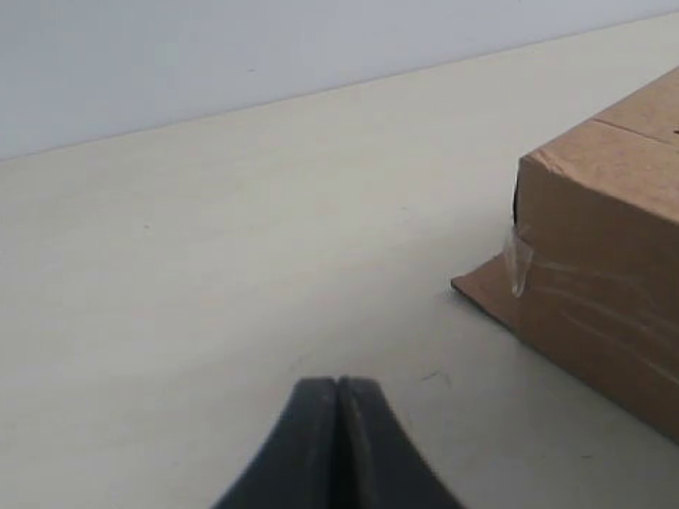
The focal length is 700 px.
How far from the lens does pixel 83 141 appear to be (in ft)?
2.20

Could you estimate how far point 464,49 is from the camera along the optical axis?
2.185ft

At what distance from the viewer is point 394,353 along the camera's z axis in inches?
14.73

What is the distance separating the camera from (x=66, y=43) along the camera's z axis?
2.004 feet

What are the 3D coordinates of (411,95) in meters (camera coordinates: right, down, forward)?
(0.064, -0.142, 0.626)

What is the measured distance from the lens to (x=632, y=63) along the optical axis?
1.950ft

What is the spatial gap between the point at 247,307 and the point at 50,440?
0.13 m

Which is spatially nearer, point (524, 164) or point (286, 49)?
point (524, 164)

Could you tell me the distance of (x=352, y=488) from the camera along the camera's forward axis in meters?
0.09

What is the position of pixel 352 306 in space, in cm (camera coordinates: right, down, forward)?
(0.8, 3.0, 41.1)

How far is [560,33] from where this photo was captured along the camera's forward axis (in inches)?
26.37

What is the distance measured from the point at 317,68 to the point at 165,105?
147 millimetres

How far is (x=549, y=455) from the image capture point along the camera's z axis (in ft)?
1.01

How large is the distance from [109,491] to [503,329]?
210 millimetres

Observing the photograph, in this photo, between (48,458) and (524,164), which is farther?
(48,458)

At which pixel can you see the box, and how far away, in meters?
[655,287], 0.271 meters

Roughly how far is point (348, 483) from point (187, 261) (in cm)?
40.2

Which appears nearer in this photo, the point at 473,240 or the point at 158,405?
the point at 158,405
